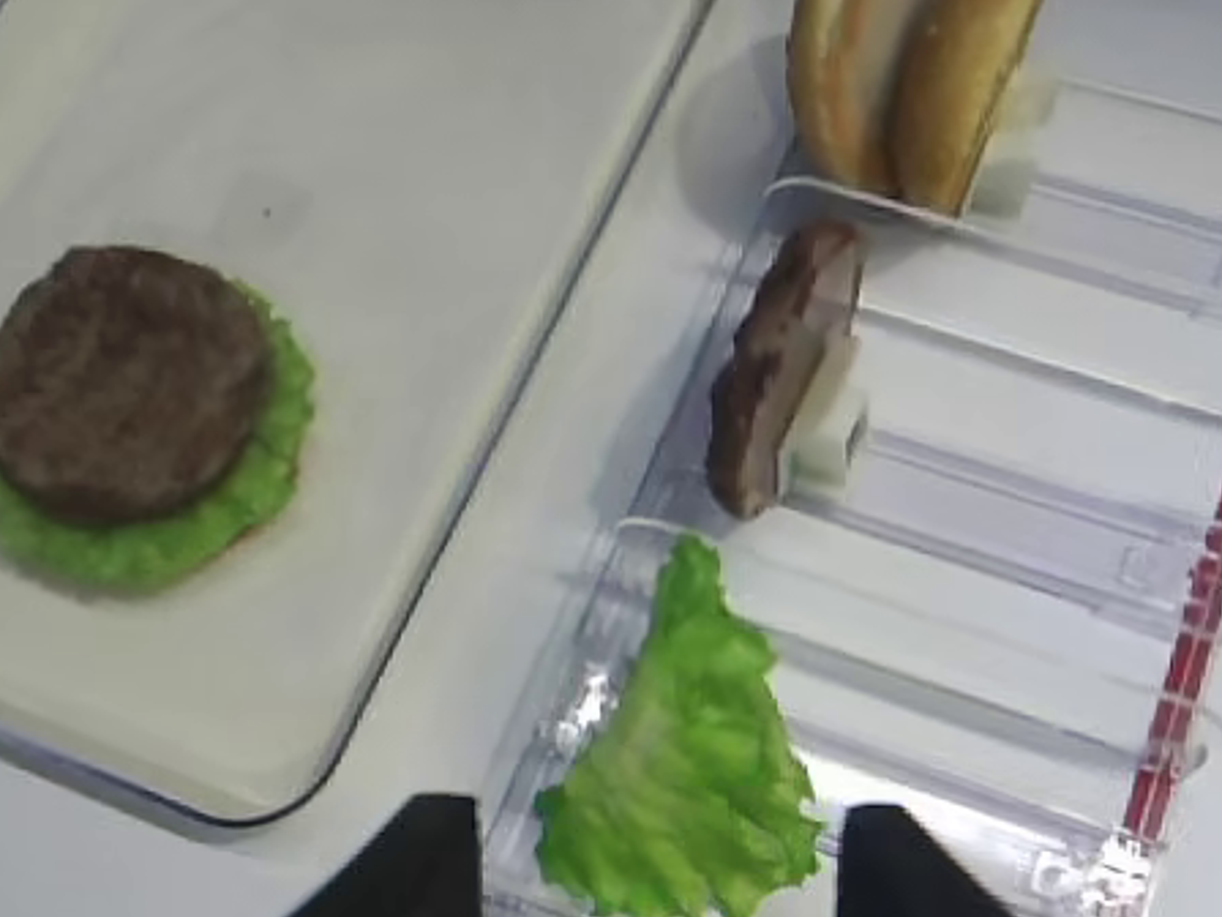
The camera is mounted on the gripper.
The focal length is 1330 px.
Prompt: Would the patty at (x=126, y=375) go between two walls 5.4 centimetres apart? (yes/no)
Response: no

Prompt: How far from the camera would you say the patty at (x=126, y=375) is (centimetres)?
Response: 41.8 centimetres

